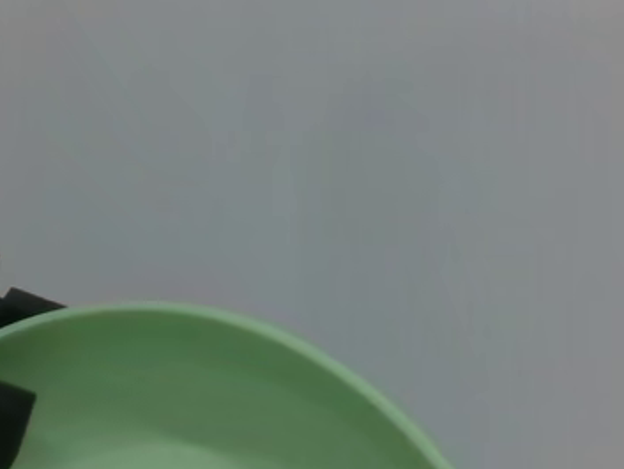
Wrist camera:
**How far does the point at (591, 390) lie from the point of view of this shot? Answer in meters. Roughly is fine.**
~0.44 meters

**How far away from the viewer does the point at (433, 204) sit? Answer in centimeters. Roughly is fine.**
~46 centimeters

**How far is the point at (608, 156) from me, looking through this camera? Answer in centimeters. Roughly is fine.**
~43 centimeters

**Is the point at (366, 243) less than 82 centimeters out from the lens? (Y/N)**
Y

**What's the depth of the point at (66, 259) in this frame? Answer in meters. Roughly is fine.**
~0.55 meters

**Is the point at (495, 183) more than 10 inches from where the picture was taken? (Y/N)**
Y

